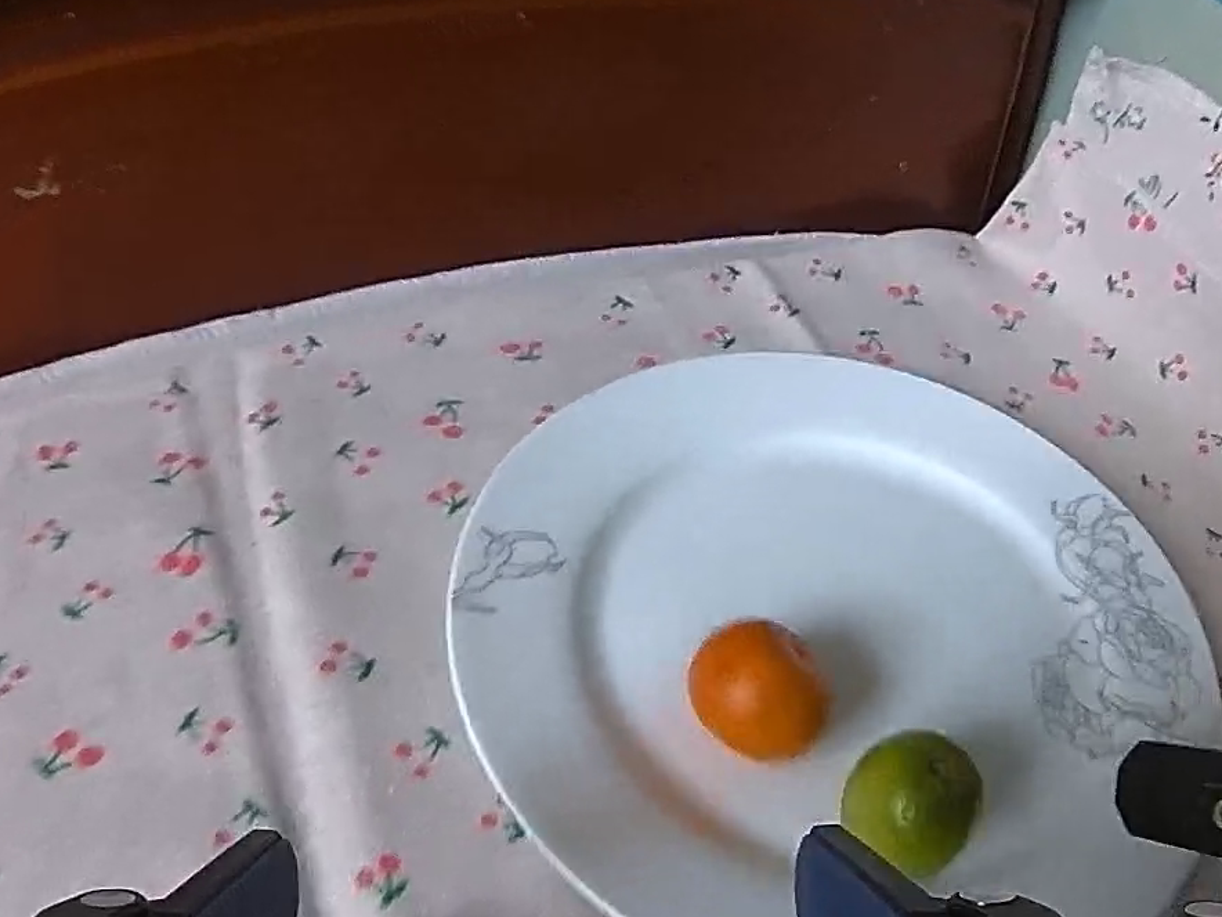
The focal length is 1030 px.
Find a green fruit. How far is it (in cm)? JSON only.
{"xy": [911, 793], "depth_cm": 19.2}
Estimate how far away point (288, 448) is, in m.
0.295
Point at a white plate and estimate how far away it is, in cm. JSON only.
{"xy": [965, 581], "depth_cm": 26.9}
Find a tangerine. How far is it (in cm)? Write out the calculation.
Position in the image: (758, 693)
Endpoints: (708, 638), (812, 743)
Size in pixels = sqrt((812 - 708)^2 + (743 - 638)^2) = 148 px
True size ≈ 3.3 cm
Depth = focal length * true size / size in pixels = 1030 * 3.3 / 148 = 23.0 cm
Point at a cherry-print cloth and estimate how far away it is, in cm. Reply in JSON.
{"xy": [21, 643], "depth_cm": 24.8}
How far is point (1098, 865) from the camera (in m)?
0.208
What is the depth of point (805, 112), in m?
0.339
